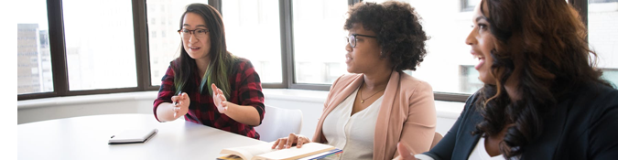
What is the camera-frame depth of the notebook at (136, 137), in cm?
182.8
